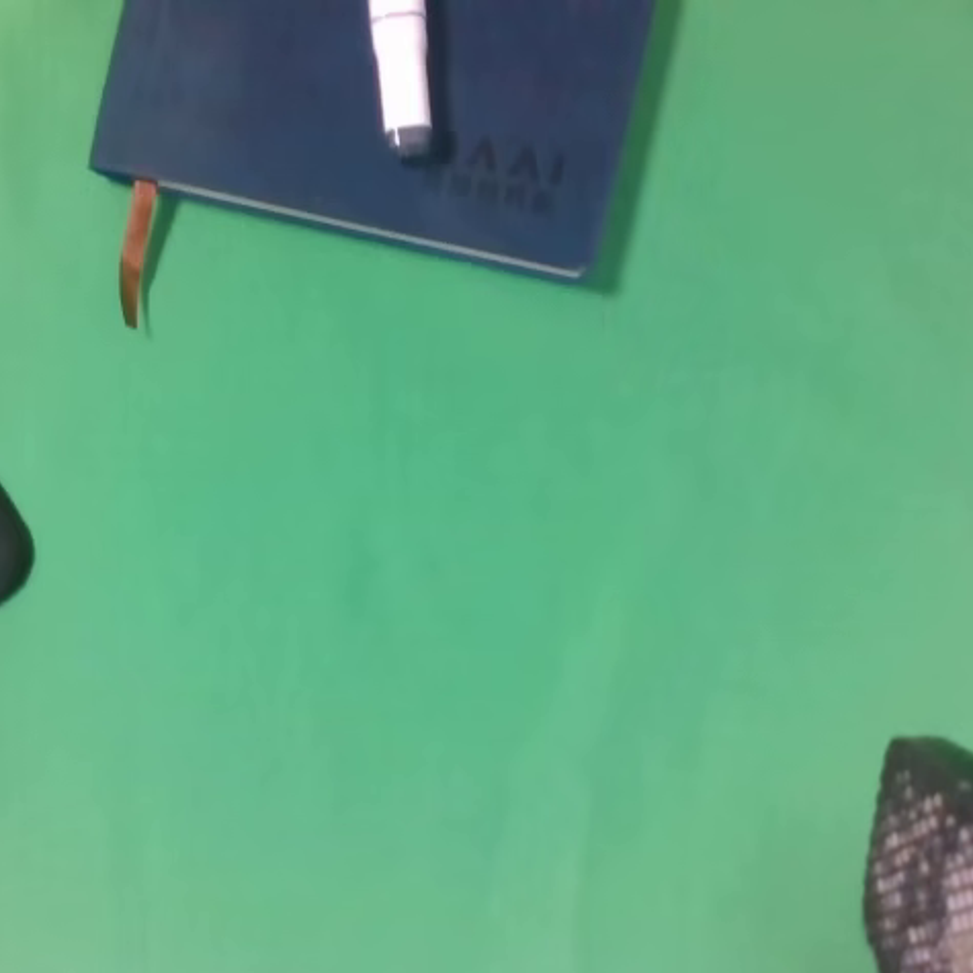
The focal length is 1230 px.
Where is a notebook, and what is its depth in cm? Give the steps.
Position in the image: (242, 103)
Endpoints: (115, 43), (624, 142)
Span in pixels = sqrt((624 - 115)^2 + (142 - 43)^2) = 519 px
Real span ≈ 16.1 cm
Distance from the camera = focal length * real span / span in pixels = 1230 * 16.1 / 519 = 38.2 cm
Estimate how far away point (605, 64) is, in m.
0.379
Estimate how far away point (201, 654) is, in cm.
39.3
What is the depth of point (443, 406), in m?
0.394
